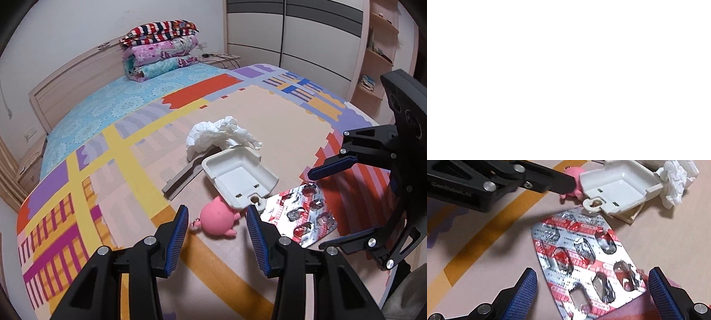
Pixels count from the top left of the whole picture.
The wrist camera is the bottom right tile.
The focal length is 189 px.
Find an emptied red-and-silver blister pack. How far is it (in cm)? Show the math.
Position in the image: (587, 267)
Edges: (546, 283), (624, 247)
Span in the image = sqrt((624 - 546)^2 + (283 - 247)^2) = 86 px
True span: about 6.0 cm
Distance from the camera = focal length * true span / span in the image = 189 * 6.0 / 86 = 13.2 cm
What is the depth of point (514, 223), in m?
0.16
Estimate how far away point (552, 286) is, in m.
0.12
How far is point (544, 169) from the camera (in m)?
0.12
